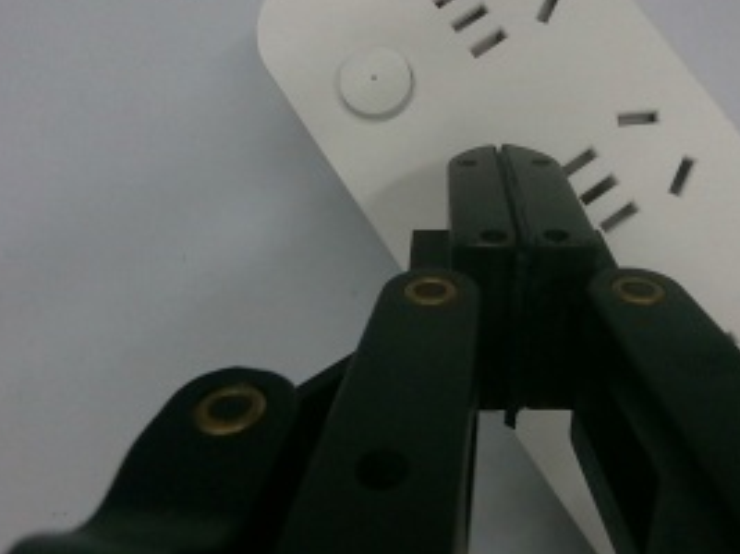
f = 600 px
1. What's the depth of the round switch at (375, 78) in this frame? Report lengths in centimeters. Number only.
11.6
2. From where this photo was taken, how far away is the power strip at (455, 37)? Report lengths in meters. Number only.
0.119
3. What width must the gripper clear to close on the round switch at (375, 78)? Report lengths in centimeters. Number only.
1.4
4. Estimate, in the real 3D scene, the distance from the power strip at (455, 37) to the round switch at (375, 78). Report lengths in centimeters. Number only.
1.8
